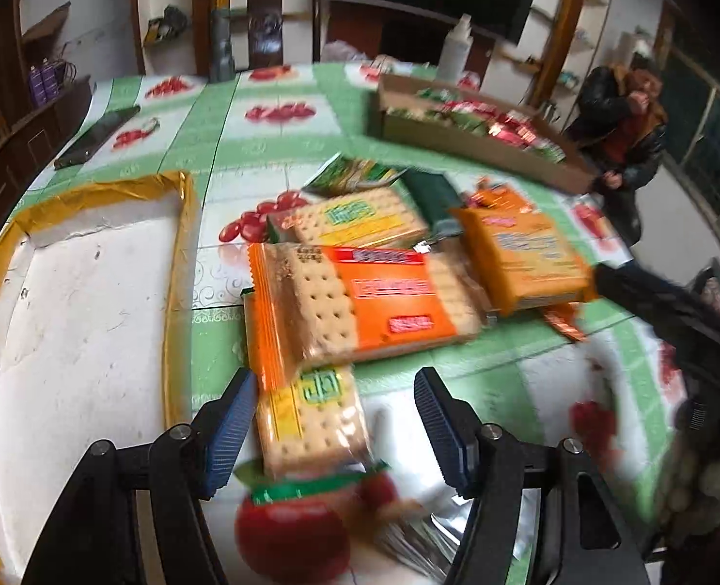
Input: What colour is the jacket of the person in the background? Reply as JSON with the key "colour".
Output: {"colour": "black"}
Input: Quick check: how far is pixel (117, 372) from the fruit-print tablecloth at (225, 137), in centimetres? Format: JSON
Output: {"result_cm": 25.6}
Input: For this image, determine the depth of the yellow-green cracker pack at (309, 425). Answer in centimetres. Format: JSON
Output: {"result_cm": 11.5}
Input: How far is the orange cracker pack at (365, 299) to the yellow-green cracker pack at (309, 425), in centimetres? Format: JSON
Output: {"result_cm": 5.9}
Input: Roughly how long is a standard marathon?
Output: About 42 kilometres
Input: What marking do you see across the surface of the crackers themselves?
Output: The crackers are dotted with rows of small holes.
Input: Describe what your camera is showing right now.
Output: My gripper is over a table with a patterned cloth, where packs of crackers and other snacks lie between a white tray and a box of wrapped items, with a person in the background.
